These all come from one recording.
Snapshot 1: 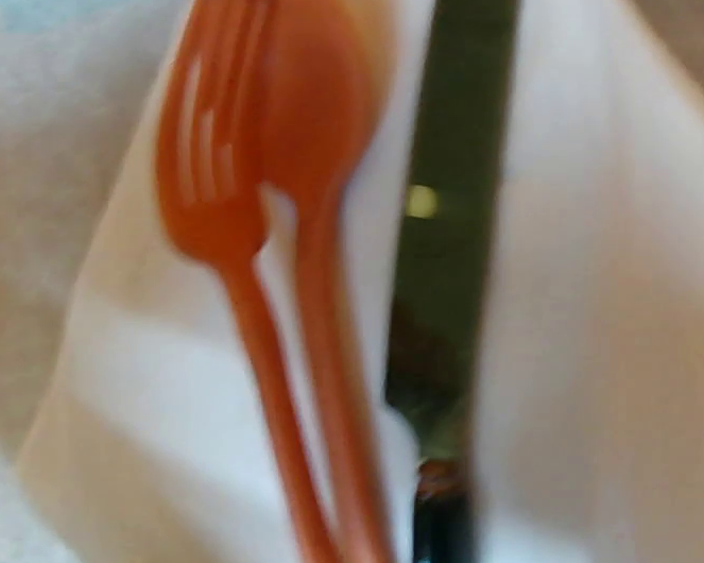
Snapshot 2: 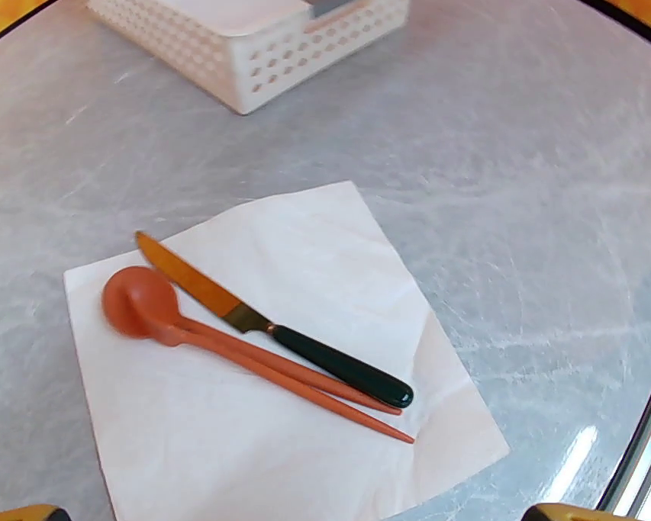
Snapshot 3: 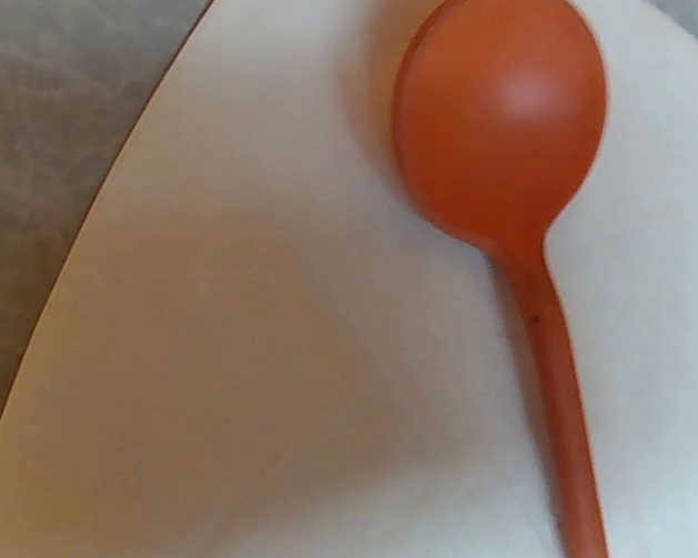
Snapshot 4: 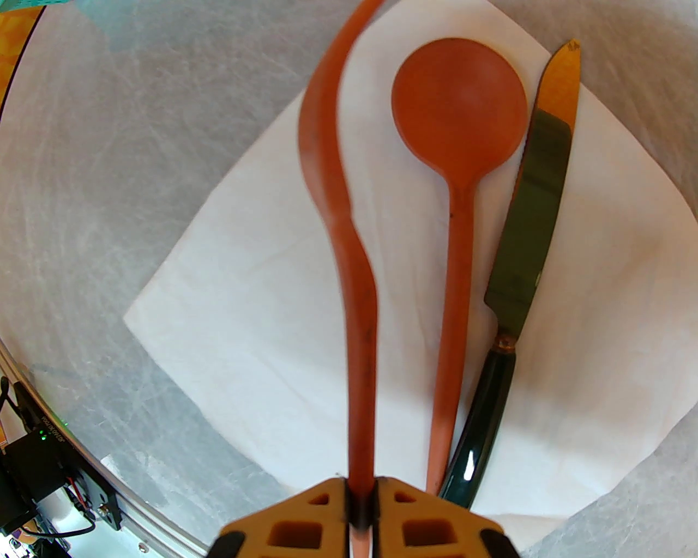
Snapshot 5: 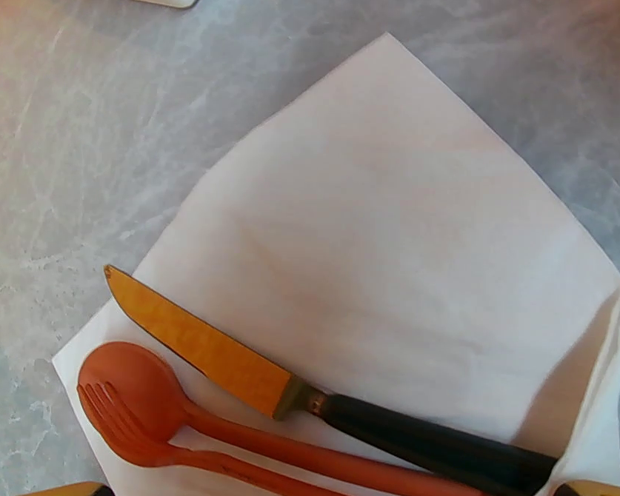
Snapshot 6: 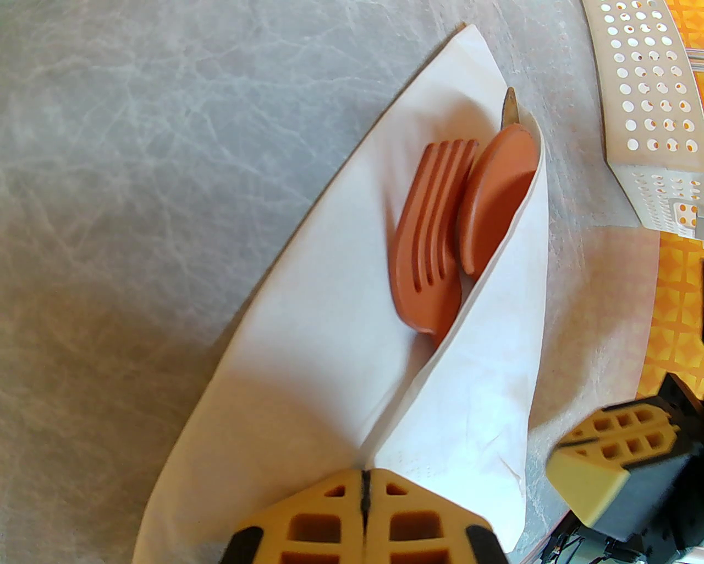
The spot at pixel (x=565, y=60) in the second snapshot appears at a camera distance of 42.3 centimeters.
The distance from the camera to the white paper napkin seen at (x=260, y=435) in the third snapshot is 11.4 centimeters.
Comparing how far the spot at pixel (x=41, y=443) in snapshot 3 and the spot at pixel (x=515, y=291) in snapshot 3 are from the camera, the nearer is the spot at pixel (x=41, y=443) in snapshot 3.
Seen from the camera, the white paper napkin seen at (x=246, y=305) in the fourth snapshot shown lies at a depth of 13.8 centimeters.
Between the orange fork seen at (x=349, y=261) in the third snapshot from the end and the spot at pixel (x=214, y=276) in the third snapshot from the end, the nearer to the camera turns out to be the orange fork seen at (x=349, y=261) in the third snapshot from the end.
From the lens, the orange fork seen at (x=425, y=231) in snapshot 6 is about 8.6 centimeters away.
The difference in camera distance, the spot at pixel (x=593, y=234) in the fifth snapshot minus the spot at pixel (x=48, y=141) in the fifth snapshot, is -12.7 centimeters.
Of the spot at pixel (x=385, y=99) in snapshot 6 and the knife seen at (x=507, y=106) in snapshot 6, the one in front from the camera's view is the spot at pixel (x=385, y=99) in snapshot 6.
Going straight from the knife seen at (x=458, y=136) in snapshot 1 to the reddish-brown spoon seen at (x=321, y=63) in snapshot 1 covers 2.8 centimeters.
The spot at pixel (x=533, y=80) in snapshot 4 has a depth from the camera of 9.4 centimeters.
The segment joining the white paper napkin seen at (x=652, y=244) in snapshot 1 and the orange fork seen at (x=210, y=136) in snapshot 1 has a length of 7.5 centimeters.
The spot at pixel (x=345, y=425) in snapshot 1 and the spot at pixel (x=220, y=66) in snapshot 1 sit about 6.7 centimeters from each other.
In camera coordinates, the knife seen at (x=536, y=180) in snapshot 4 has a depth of 9.9 centimeters.
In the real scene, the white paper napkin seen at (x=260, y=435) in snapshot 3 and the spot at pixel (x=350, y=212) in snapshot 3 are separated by 3.8 centimeters, point to point.
